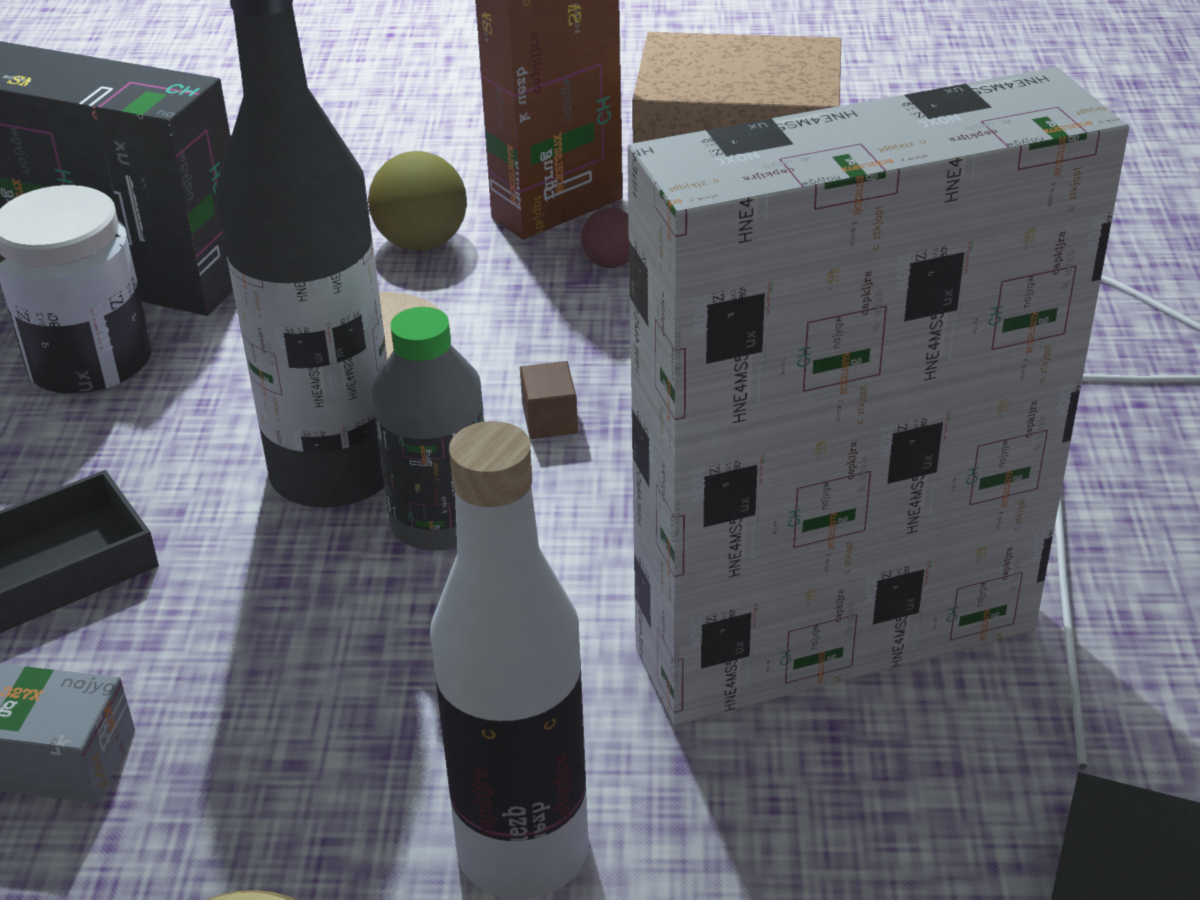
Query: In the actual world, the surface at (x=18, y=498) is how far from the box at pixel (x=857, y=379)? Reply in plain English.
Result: The surface at (x=18, y=498) and the box at pixel (x=857, y=379) sit about 50.8 centimetres from each other.
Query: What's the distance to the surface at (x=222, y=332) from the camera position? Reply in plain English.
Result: From where the picture was taken, the surface at (x=222, y=332) is about 110.7 centimetres away.
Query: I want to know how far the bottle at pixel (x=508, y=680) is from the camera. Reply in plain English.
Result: The bottle at pixel (x=508, y=680) is at a depth of 67.1 centimetres.
